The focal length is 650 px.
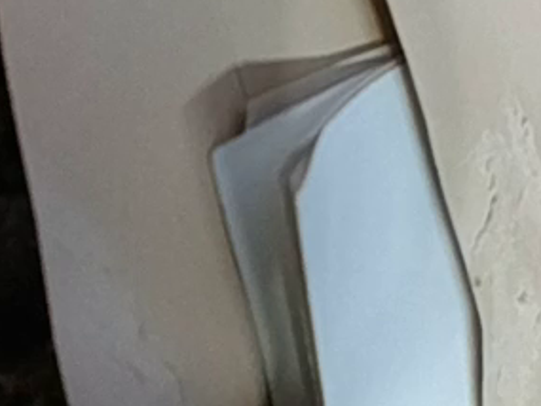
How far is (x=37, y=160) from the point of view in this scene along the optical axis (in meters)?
0.062

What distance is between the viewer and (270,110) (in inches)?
2.95

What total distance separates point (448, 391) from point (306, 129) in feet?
0.205

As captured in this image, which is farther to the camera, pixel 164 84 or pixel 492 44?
pixel 492 44

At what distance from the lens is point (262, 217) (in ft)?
0.253

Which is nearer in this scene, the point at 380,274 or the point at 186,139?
the point at 186,139

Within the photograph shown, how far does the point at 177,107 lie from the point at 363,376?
1.99 inches

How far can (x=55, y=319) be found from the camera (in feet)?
0.223

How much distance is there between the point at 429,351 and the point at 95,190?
0.212ft

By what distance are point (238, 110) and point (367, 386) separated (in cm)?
4.8

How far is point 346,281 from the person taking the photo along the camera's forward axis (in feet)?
0.287

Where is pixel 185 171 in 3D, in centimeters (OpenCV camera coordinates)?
(-0.9, -0.3, 7.1)

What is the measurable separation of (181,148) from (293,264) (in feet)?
0.071

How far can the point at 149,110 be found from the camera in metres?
0.067

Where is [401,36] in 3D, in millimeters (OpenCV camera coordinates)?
(17, -22, 84)

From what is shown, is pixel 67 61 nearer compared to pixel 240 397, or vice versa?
pixel 67 61

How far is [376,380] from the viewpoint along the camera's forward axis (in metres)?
0.097

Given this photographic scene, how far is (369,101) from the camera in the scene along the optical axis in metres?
0.082

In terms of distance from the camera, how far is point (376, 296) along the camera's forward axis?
0.092 m

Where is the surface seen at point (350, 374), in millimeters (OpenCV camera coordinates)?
(11, 25, 93)
